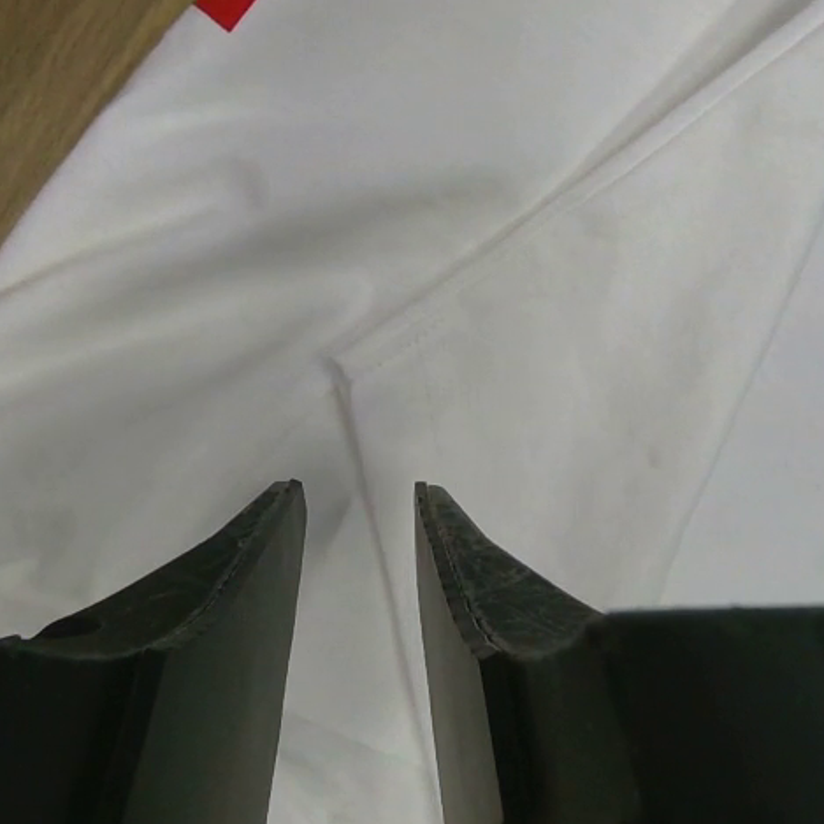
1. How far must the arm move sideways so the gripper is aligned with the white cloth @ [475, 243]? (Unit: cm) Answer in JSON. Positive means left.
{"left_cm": -2.7}
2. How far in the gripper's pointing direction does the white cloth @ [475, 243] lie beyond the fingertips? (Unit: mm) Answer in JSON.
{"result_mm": 52}
